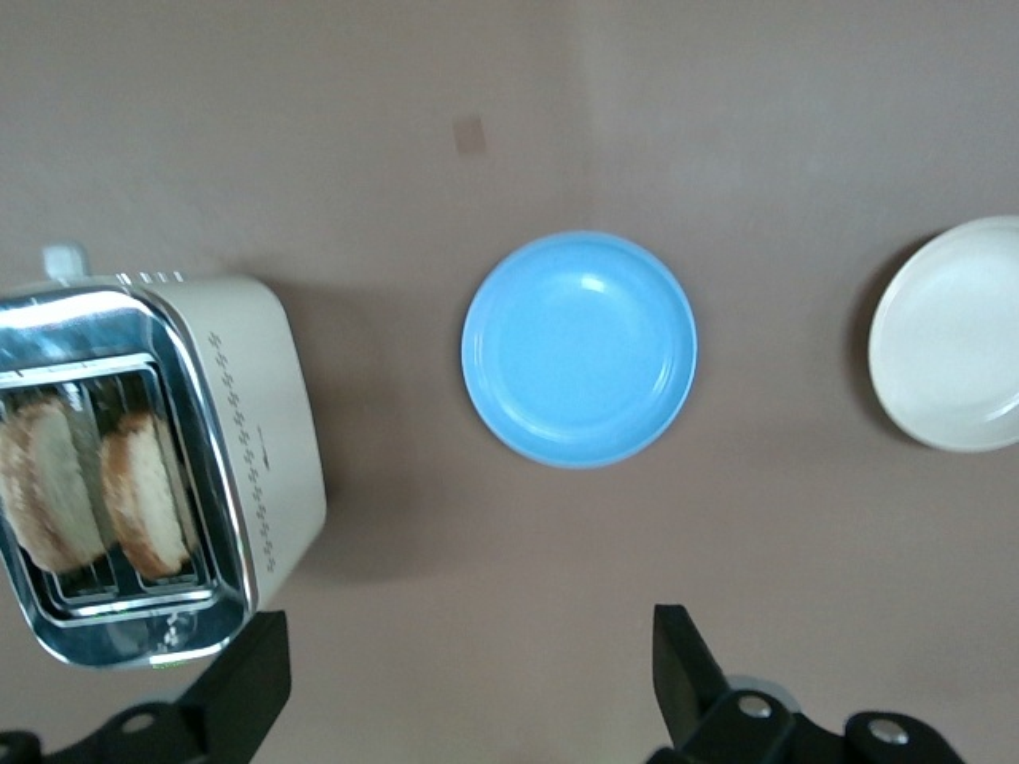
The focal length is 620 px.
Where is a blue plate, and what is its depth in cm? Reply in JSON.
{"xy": [580, 349], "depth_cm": 53.9}
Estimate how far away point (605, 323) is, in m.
0.534
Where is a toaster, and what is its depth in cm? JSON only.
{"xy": [263, 422], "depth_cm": 44.1}
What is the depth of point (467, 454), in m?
0.566
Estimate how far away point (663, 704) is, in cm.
14.1
